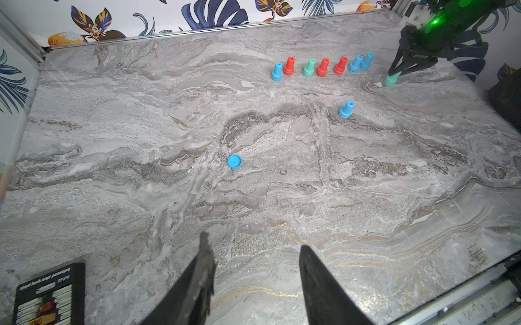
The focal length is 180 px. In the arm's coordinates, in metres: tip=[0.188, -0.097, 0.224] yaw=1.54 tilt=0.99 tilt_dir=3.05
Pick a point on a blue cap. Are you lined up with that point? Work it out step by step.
Blue cap: at (234, 160)
Spot straight below the gripper: (244, 261)
Error right in the image ≈ -0.025 m
Error up in the image ≈ 0.160 m
Image right, in the arm's axes = (cos(yaw), sin(yaw)) = (cos(1.54), sin(1.54)) = (0.031, 1.000)
Image up, in the arm's axes = (-sin(yaw), cos(yaw)) = (-1.000, 0.031)
Move = error right * image right + error up * image up = -0.025 * (0.031, 1.000) + 0.160 * (-1.000, 0.031) = (-0.161, -0.020) m
Goal = tip + move = (0.188, -0.097) + (-0.161, -0.020) = (0.027, -0.117) m
Length of the move = sqrt((-0.161)^2 + (-0.020)^2) = 0.162 m
Lined up (within 0.02 m)? 0.162 >= 0.02, so no
